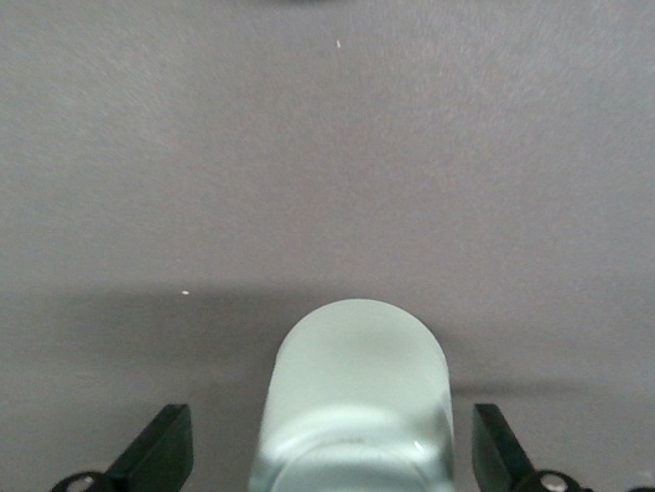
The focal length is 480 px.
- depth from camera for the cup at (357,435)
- Close to 11.8 cm.
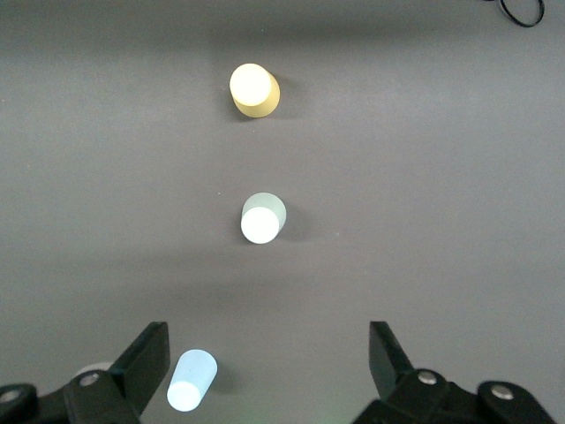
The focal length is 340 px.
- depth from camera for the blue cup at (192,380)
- Close to 57.0 cm.
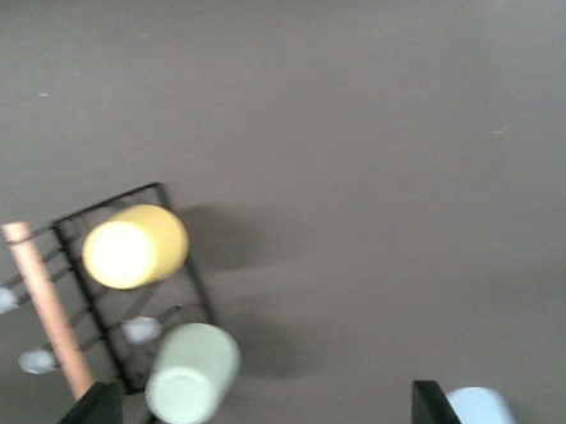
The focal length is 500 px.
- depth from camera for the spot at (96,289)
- Close to 57.6 cm.
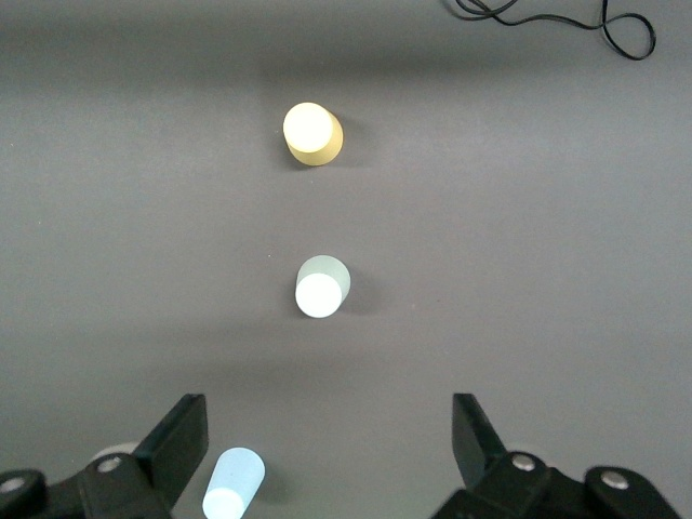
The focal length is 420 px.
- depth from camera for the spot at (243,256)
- Close to 59.5 cm.
